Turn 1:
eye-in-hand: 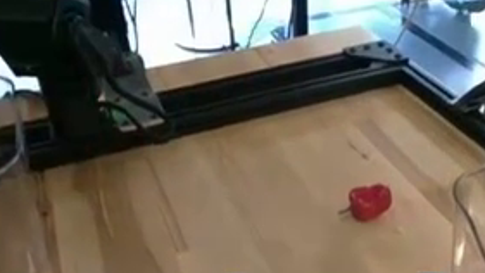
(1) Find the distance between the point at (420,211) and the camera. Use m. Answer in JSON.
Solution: {"result_m": 0.471}
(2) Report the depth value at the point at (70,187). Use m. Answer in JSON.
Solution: {"result_m": 0.546}
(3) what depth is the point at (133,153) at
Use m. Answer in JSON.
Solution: {"result_m": 0.589}
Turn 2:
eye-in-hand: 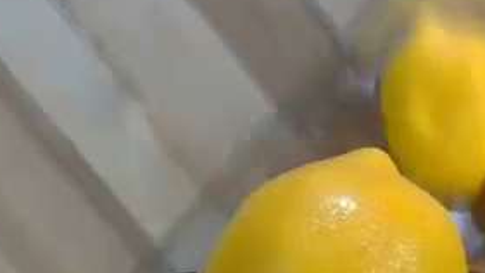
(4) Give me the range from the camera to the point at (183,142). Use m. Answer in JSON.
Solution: {"result_m": 0.275}
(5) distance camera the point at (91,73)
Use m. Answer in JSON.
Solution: {"result_m": 0.282}
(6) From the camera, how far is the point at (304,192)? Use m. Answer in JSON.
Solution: {"result_m": 0.090}
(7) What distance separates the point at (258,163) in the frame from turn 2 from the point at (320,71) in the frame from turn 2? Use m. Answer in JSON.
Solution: {"result_m": 0.052}
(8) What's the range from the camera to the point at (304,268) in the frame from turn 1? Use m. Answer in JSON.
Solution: {"result_m": 0.426}
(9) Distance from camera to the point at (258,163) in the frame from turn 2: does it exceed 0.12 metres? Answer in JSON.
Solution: {"result": true}
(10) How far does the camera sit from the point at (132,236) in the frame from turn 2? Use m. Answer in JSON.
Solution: {"result_m": 0.281}
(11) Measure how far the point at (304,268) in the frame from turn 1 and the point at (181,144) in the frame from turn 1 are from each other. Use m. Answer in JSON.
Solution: {"result_m": 0.225}
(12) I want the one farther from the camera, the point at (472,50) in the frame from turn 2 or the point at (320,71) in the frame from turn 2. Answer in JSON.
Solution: {"result": "point at (320,71) in the frame from turn 2"}
